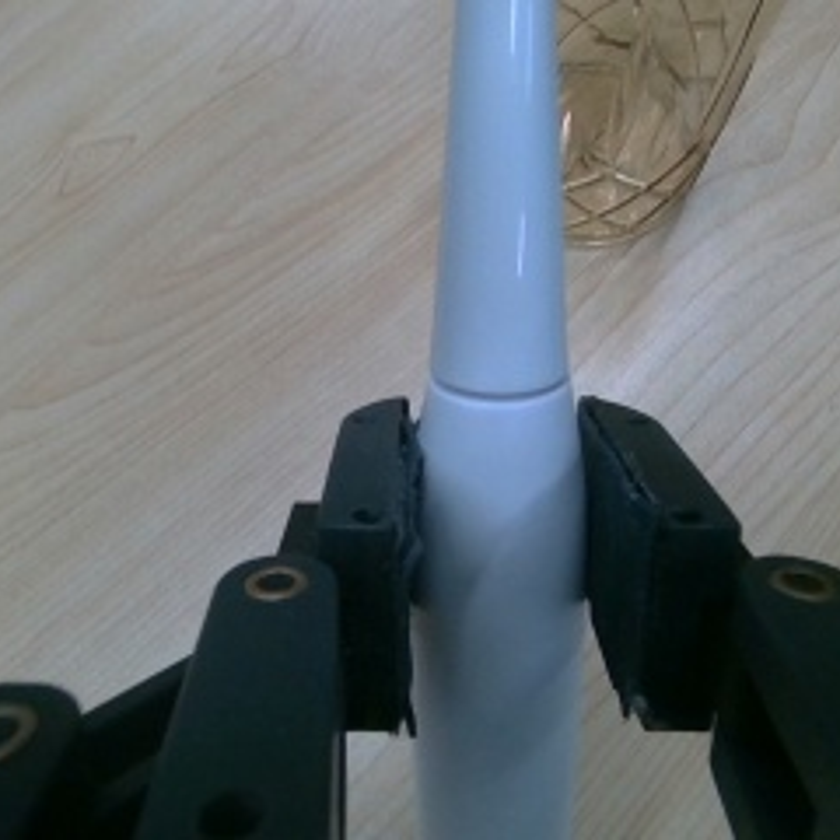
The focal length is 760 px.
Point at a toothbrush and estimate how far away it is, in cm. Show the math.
Position in the image: (502, 449)
Endpoints: (421, 420), (572, 420)
Apparent size = 572 - 421 = 151 px
True size: about 1.8 cm
Depth = focal length * true size / apparent size = 760 * 1.8 / 151 = 9.1 cm
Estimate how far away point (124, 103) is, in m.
0.26
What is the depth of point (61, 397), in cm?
23.1
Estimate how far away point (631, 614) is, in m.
0.08
